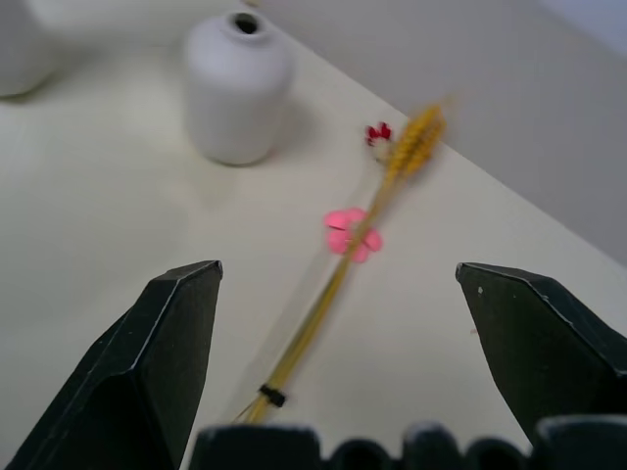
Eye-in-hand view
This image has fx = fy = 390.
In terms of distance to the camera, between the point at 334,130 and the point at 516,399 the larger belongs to the point at 334,130.
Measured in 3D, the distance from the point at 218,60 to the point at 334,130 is 0.138 metres.
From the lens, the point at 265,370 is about 0.239 metres away.
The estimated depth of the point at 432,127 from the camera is 0.344 metres.
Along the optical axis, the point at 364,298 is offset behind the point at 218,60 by 0.047 metres.
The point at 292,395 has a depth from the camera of 0.237 metres.
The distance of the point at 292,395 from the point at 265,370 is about 0.022 metres.
